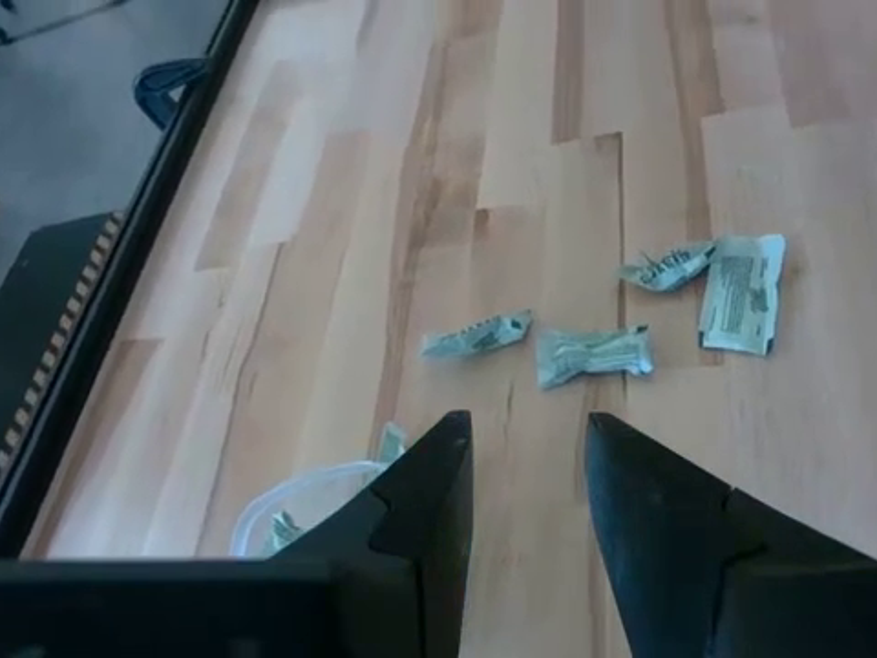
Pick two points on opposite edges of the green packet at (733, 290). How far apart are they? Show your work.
Physical size ~ 3.0 cm
Edge pixels: (708, 287), (776, 296)
Size in pixels = sqrt((776 - 708)**2 + (296 - 287)**2) = 69 px
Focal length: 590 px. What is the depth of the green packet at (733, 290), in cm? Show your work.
Depth = focal length * physical size / size in pixels = 590 * 3.0 / 69 = 25.7 cm
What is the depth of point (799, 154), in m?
0.299
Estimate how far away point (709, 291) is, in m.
0.279
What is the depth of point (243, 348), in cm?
36.9
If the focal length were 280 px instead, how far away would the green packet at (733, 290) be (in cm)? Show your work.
Depth = focal length * physical size / size in pixels = 280 * 3.0 / 69 = 12.2 cm
